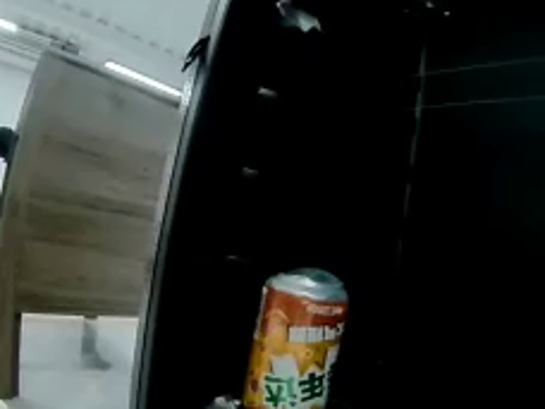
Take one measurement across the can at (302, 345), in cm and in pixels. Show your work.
Real size ~ 5.9 cm
Endpoints: (254, 335), (338, 353)
Size in pixels = sqrt((338 - 254)**2 + (353 - 335)**2) = 86 px
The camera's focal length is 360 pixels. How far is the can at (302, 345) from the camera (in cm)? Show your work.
Depth = focal length * real size / size in pixels = 360 * 5.9 / 86 = 24.7 cm
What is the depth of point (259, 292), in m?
0.292
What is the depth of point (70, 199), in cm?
71.0
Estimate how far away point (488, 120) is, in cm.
38.4
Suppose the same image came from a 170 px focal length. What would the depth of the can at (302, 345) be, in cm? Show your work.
Depth = focal length * real size / size in pixels = 170 * 5.9 / 86 = 11.7 cm
